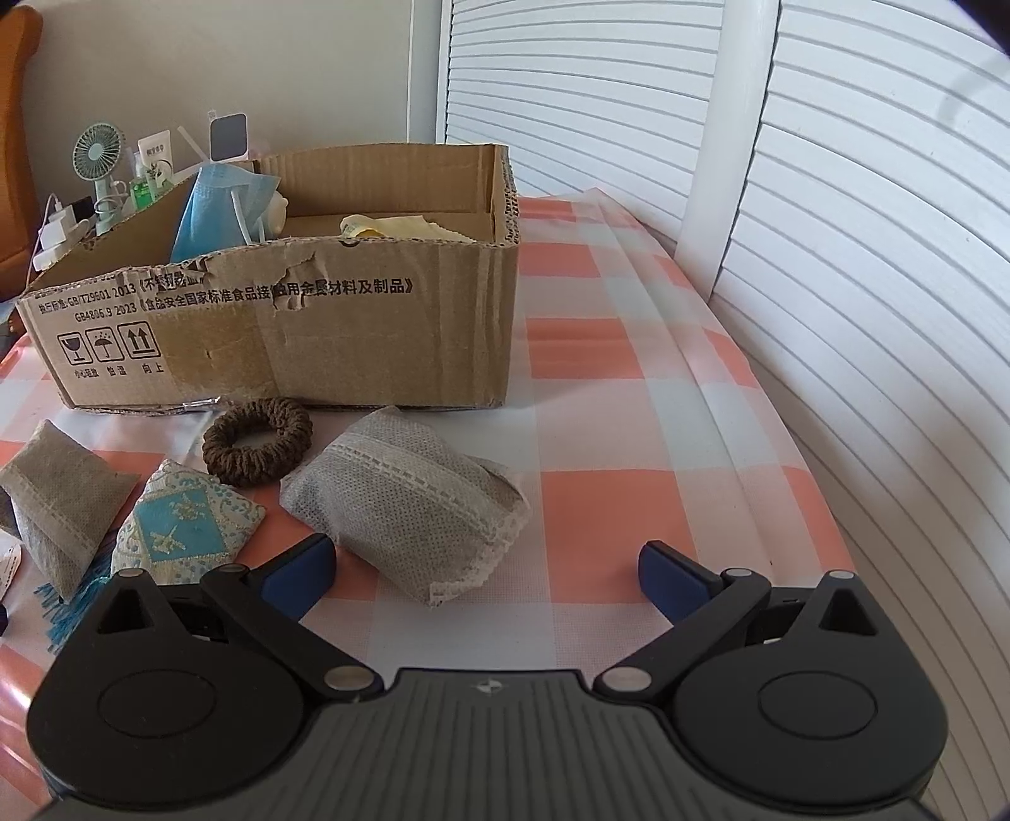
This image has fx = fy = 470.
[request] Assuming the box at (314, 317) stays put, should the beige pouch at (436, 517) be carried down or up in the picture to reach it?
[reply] Up
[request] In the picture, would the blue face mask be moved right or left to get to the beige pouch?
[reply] Right
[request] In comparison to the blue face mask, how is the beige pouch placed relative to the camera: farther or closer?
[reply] Closer
